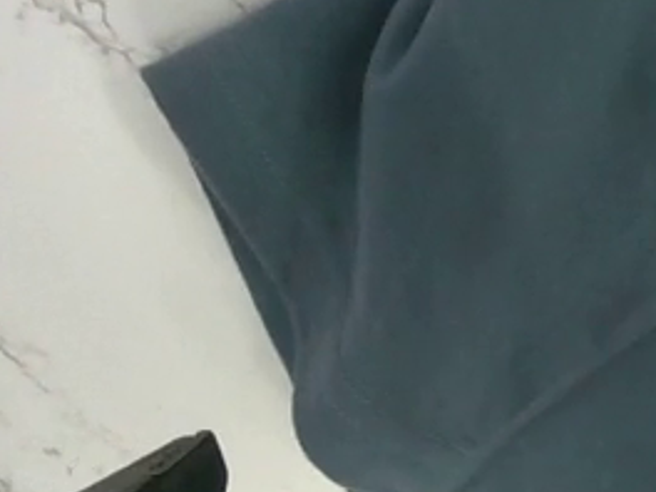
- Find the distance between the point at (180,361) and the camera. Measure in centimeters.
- I'd estimate 25.5 cm.
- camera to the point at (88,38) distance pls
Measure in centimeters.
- Depth: 24.5 cm.
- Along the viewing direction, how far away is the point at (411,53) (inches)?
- 8.3 in.
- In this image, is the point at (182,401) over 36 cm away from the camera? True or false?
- false
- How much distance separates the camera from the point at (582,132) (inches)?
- 8.8 in.
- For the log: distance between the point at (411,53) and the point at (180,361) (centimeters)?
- 9.9 cm
